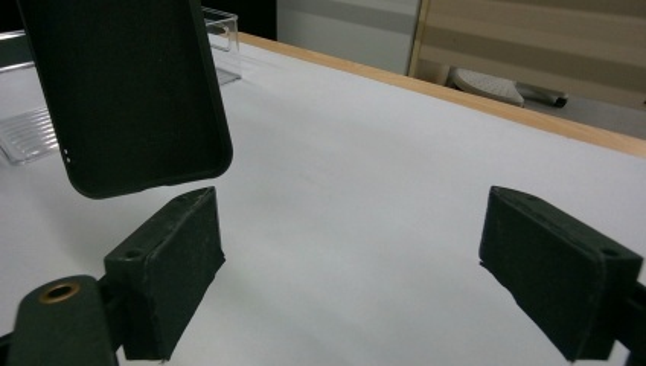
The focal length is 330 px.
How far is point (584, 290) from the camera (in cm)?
6.4
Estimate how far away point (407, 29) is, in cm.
136.2
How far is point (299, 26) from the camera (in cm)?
166.5
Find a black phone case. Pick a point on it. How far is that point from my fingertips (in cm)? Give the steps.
Where the fingertips would meet: pixel (348, 202), depth: about 11.2 cm
Black phone case: pixel (122, 49), depth: about 14.1 cm
Ahead = object depth - fingertip depth = 14.1 - 11.2 = 2.9 cm
Right of the fingertips: about -9.5 cm
Down from the fingertips: about -6.4 cm
Straight-line distance = sqrt(ahead^2 + right^2 + down^2) = sqrt(2.9^2 + (-9.5)^2 + (-6.4)^2) = 11.8 cm
